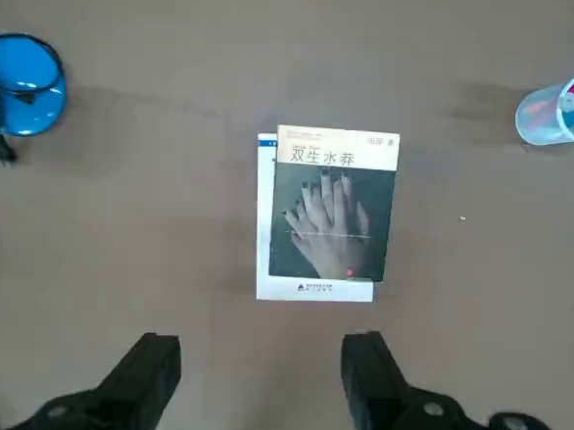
What's the z-distance of the larger white book seen at column 314, row 290 from the camera? Use inches. 21.9 in
Checking: how far is the point at column 220, row 71 from the larger white book seen at column 314, row 290? Use inches. 13.7 in
How far does the camera sit from the point at column 244, row 37? Use inches. 21.6 in
need distance the point at column 154, row 182 to the point at column 151, row 243
Use inches. 3.7 in
distance from camera to the point at column 220, row 71? Use inches. 21.9 in
What's the depth to the point at column 232, row 160? Use inches. 22.5 in
